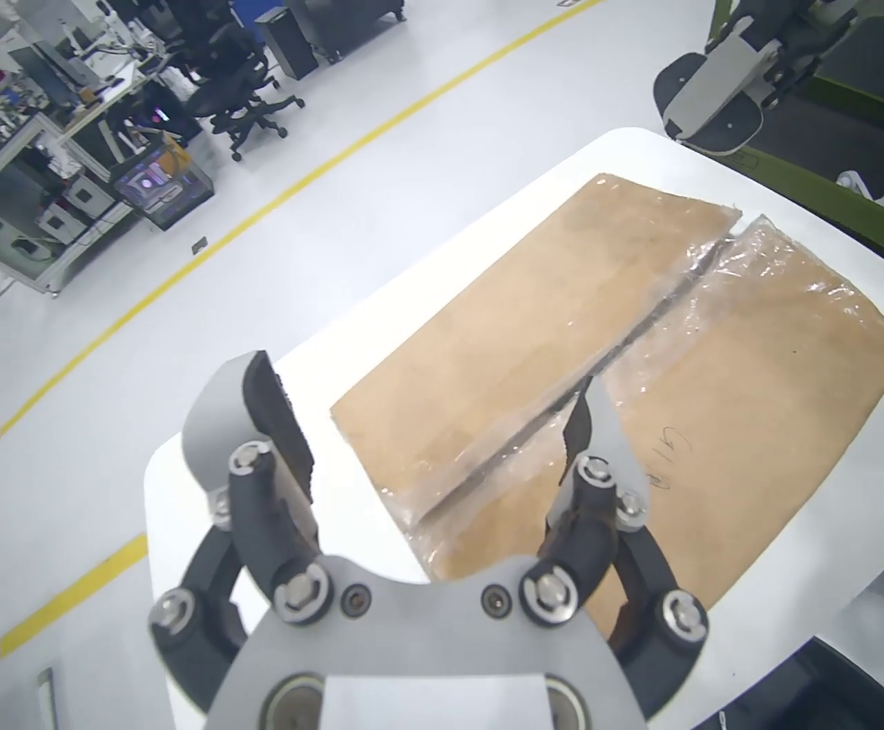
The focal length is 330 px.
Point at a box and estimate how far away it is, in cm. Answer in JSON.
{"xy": [551, 326], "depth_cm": 22.9}
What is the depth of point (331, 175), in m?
1.885
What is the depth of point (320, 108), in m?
2.316
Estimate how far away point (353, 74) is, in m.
2.424
